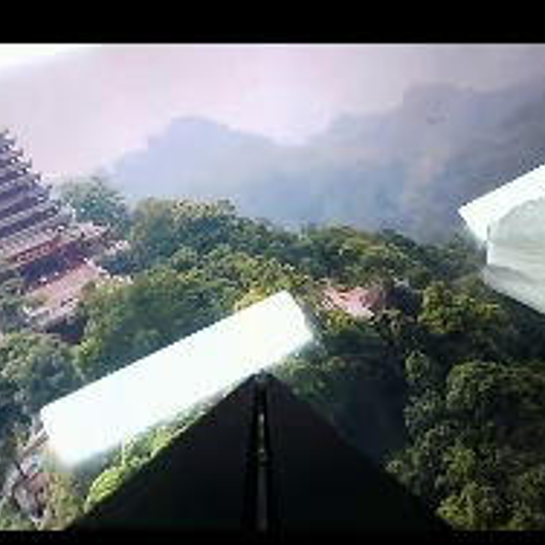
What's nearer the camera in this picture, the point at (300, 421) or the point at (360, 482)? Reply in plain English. That would be the point at (360, 482).
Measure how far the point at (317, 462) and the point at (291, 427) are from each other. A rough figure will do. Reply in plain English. ~2 cm
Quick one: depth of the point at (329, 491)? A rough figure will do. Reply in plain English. 12 cm, roughly.
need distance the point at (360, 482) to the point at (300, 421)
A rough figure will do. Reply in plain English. Straight line: 3 cm.
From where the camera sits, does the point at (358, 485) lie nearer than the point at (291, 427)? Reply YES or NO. YES
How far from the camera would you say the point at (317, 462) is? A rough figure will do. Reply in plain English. That's 13 cm.
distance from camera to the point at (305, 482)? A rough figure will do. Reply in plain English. That's 12 cm.
